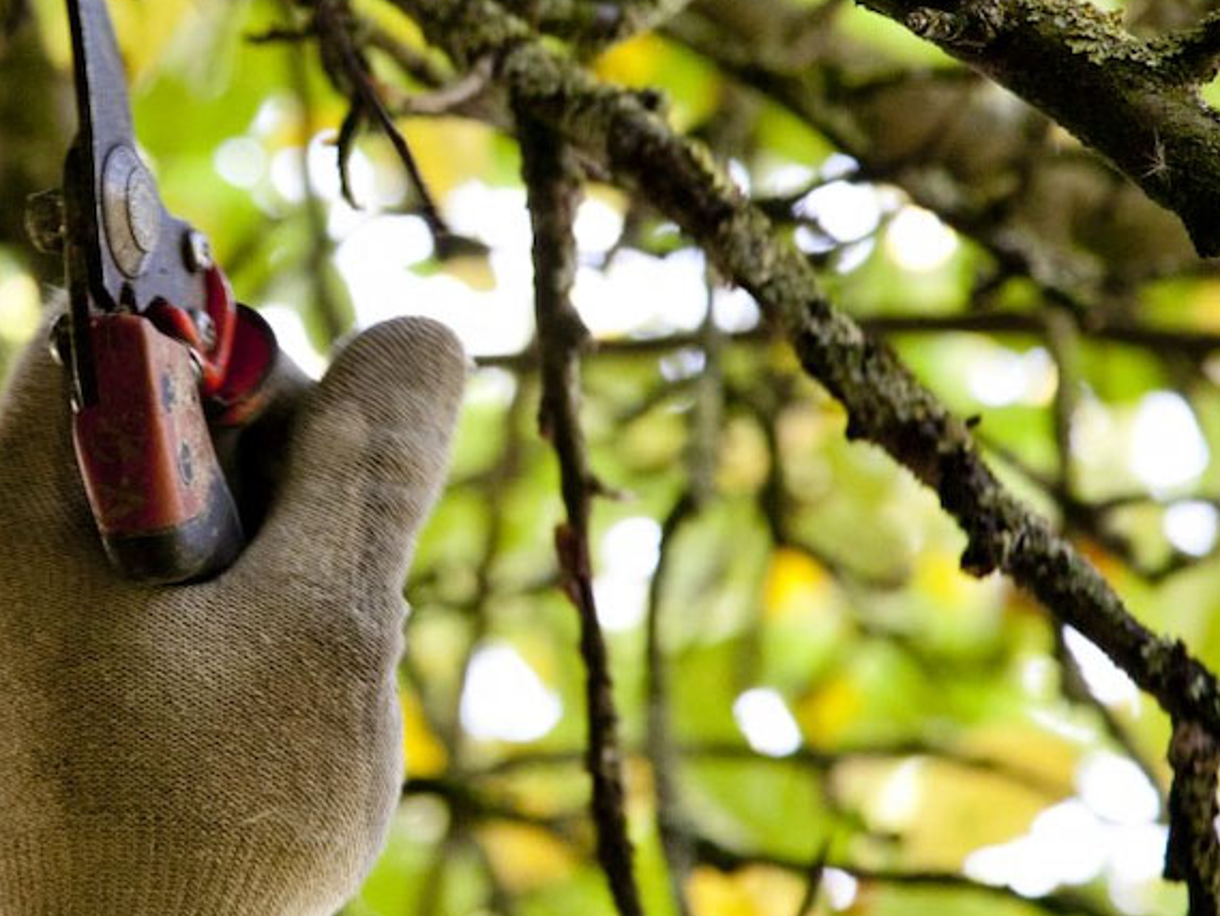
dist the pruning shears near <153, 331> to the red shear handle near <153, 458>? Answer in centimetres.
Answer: I'd say 2.8 centimeters.
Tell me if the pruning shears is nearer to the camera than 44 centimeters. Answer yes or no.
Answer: no
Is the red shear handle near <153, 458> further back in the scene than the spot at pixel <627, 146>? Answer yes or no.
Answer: no
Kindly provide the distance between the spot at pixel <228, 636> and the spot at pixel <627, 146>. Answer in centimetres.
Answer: Around 15.7 centimeters.
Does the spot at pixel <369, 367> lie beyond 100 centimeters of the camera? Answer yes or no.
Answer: no
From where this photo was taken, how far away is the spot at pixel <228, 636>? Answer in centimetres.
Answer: Around 64.3 centimeters.
